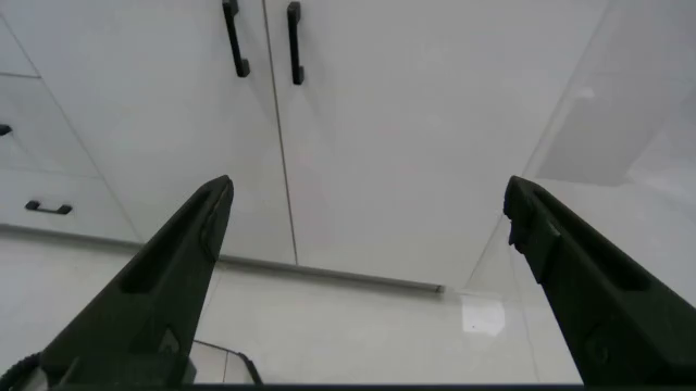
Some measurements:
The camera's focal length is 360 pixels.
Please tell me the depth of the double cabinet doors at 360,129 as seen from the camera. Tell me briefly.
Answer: Maybe 536 mm.
